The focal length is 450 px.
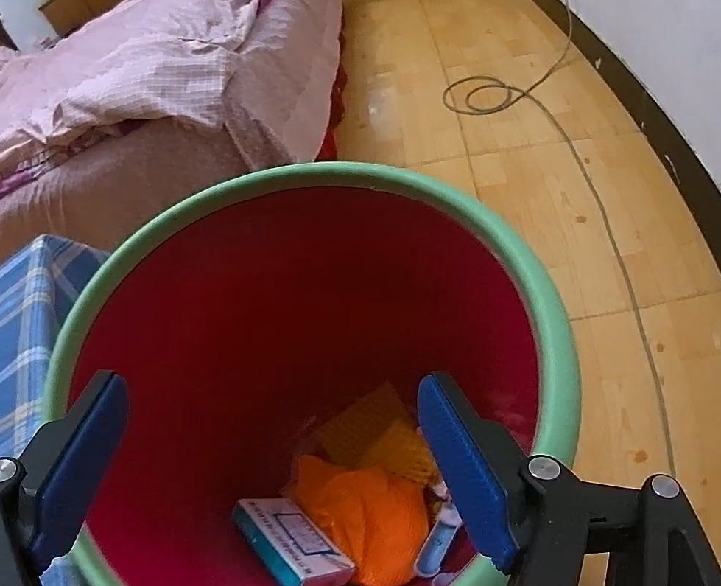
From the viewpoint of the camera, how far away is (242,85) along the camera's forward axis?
681 millimetres

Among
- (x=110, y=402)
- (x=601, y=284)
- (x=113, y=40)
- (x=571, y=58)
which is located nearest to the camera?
(x=110, y=402)

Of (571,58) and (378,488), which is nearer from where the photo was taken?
(378,488)

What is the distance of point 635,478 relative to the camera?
562mm

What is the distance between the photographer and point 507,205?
0.96m

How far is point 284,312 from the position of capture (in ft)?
0.98

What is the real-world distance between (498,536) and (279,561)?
0.24 metres

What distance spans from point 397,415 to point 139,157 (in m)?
0.60

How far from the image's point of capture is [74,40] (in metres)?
1.58

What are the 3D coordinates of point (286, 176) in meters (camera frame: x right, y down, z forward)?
(-0.039, -0.062, 0.236)

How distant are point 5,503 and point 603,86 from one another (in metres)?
1.46

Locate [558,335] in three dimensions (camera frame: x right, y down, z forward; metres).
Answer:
(0.067, 0.015, 0.144)

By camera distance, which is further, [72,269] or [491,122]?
[491,122]

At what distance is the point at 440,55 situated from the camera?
144.5 cm

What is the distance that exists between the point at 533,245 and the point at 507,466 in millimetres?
872

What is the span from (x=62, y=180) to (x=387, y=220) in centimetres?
77.8

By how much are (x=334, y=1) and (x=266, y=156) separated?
1280 mm

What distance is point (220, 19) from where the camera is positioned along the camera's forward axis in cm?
80.9

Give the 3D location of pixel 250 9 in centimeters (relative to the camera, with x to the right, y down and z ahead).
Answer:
(-21.9, -61.6, 83.2)

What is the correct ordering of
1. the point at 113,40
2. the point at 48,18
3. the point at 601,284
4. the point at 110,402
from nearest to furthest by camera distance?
the point at 110,402 < the point at 601,284 < the point at 113,40 < the point at 48,18

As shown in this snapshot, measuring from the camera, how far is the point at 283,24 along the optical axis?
35.92 inches

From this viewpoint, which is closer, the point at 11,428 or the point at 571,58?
the point at 11,428

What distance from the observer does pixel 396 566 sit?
281mm
